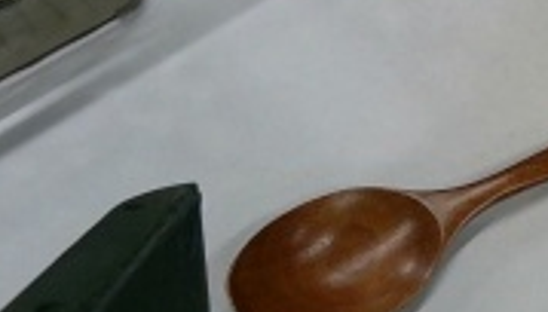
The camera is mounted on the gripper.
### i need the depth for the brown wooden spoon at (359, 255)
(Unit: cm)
I'd estimate 18.9 cm.

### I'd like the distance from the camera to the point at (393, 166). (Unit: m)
Depth: 0.218 m.

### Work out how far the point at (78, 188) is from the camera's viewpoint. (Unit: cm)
21.9 cm.

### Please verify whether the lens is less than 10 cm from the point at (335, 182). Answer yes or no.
No.

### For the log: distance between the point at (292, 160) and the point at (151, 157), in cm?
About 4.5 cm apart.

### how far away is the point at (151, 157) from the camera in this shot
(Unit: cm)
About 22.3 cm from the camera.

